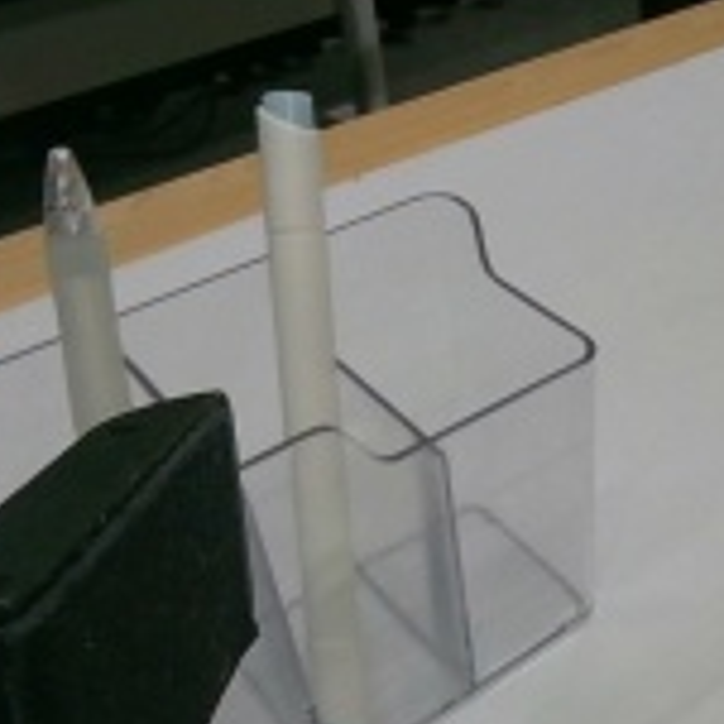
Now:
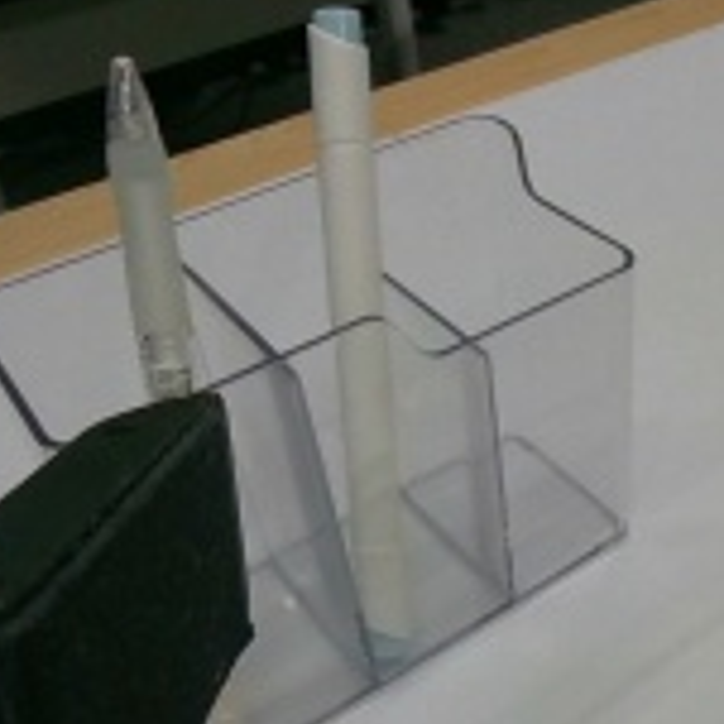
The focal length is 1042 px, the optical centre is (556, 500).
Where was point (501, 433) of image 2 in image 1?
[459, 516]
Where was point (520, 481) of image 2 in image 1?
[480, 572]
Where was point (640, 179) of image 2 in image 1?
[604, 227]
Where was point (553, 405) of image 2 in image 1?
[513, 496]
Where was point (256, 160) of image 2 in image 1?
[214, 200]
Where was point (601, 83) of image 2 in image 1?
[566, 124]
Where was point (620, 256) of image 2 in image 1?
[582, 346]
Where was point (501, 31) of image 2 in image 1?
[467, 43]
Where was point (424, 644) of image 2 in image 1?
out of view
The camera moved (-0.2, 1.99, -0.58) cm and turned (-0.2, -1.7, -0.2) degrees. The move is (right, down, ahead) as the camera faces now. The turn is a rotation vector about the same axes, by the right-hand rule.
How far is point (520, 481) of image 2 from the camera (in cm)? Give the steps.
In image 1: (480, 572)
Lens distortion: small
With the camera's turn undone = (480, 572) rotated by (0.2, 1.7, 0.2) degrees = (511, 568)
Disparity in y = 568 - 481 = 87 px
Pixels from centre = 568 - 500 = 68 px
Depth = (focal length * move down - pixels from centre * move ahead) / disparity = (1042 * 1.99 - 68 * (-0.58)) / 87 = (2073.58 - (-39.44)) / 87 = 2113.02 / 87 = 24.3 cm
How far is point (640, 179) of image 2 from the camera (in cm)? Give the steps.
In image 1: (604, 227)
Lens distortion: small
With the camera's turn undone = (604, 227) rotated by (0.2, 1.7, 0.2) degrees = (636, 223)
Disparity in y = 223 - 179 = 44 px
Pixels from centre = 223 - 500 = -277 px
Depth = (focal length * move down - pixels from centre * move ahead) / disparity = (1042 * 1.99 - (-277) * (-0.58)) / 44 = (2073.58 - 160.66) / 44 = 1912.92 / 44 = 43.5 cm
